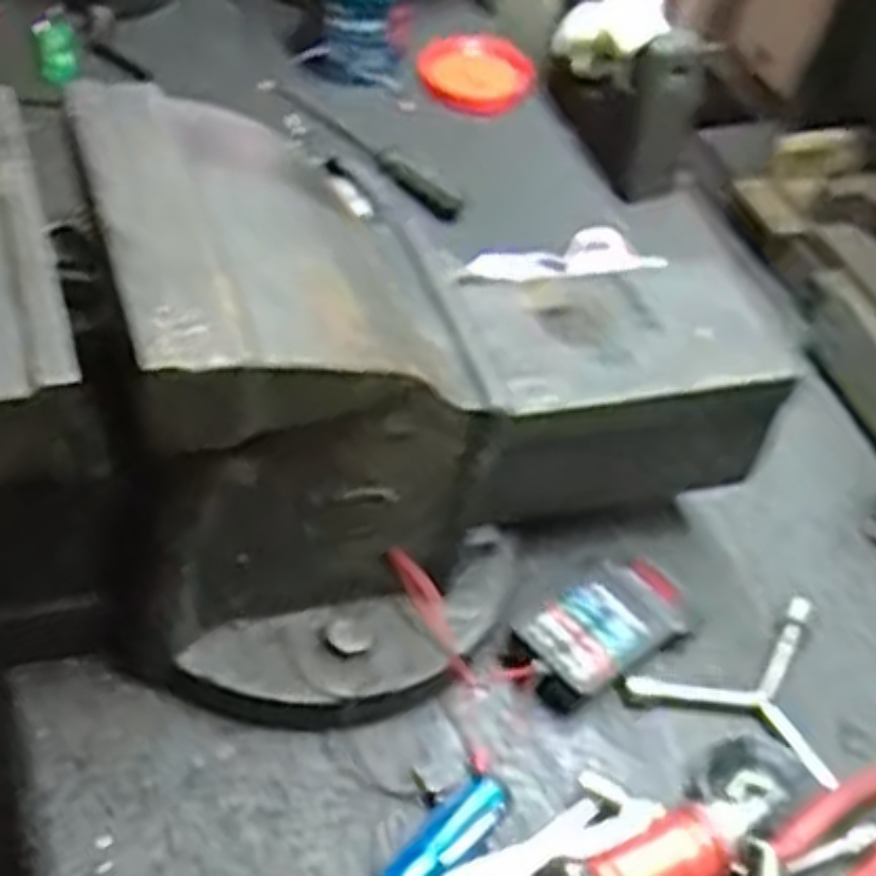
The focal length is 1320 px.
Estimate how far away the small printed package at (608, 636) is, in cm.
75.8
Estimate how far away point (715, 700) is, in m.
0.757
